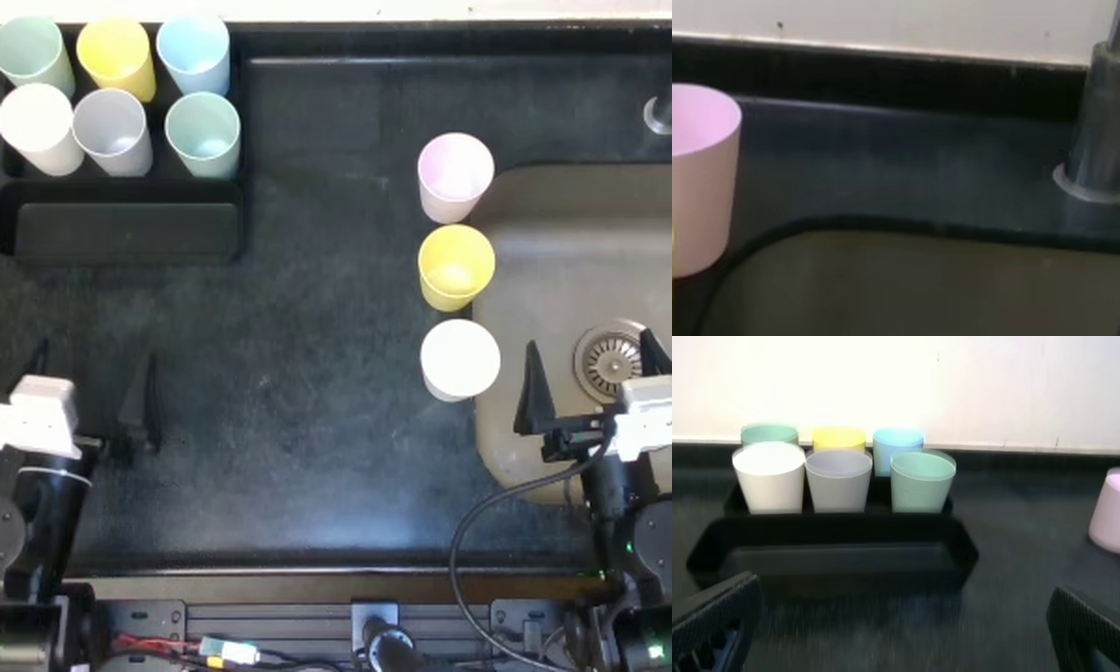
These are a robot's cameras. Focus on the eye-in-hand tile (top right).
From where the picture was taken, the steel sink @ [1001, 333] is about 0.335 m away.
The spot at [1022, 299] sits 0.354 m from the camera.
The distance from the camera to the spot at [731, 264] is 0.338 m.
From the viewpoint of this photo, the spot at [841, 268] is 0.355 m away.
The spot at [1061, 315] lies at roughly 0.348 m from the camera.
